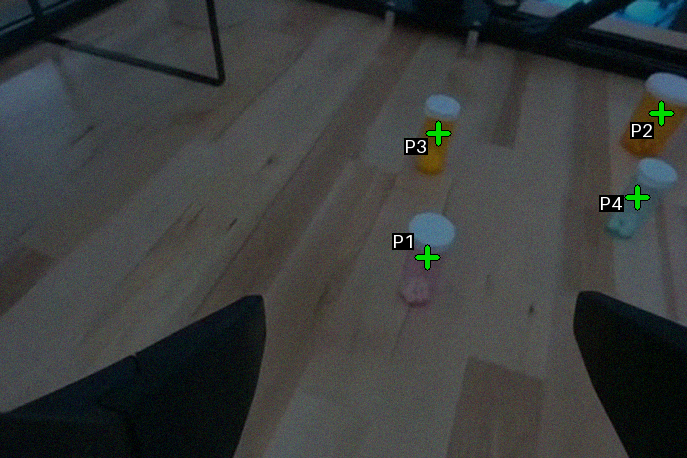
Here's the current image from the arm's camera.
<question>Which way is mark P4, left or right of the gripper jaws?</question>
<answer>right</answer>
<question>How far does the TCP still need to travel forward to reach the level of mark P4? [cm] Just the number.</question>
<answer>23.9</answer>
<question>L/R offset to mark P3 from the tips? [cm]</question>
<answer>right 3.8</answer>
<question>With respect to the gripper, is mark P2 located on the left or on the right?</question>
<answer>right</answer>
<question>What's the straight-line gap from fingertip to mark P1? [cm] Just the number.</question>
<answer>16.5</answer>
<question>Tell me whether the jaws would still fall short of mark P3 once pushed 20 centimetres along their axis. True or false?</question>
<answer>true</answer>
